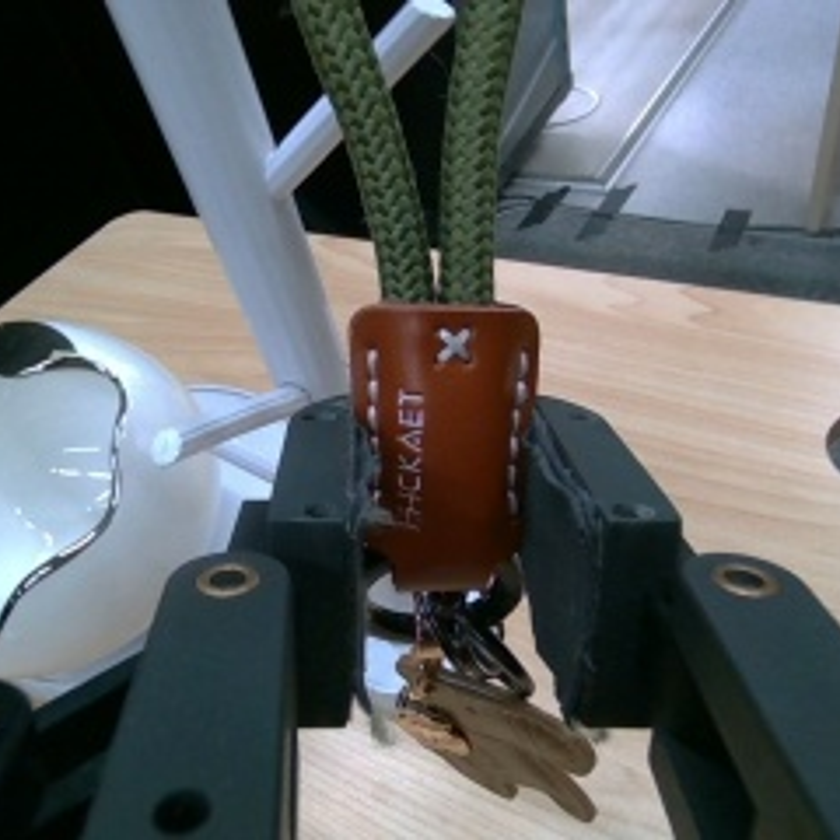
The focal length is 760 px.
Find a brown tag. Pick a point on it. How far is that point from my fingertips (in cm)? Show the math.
Where the fingertips would meet: at (440, 463), depth ≈ 11.2 cm
Brown tag: at (439, 358), depth ≈ 9.2 cm
Forward = object depth − fingertip depth = 9.2 − 11.2 = -2.0 cm
Right of the fingertips ≈ -0.2 cm
Down from the fingertips ≈ -1.4 cm
Total distance = √(forward² + right² + down²) = √((-2.0)² + (-0.2)² + (-1.4)²) = 2.4 cm
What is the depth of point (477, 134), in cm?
9.0
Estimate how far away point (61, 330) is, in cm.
27.5
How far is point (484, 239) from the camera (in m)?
0.094
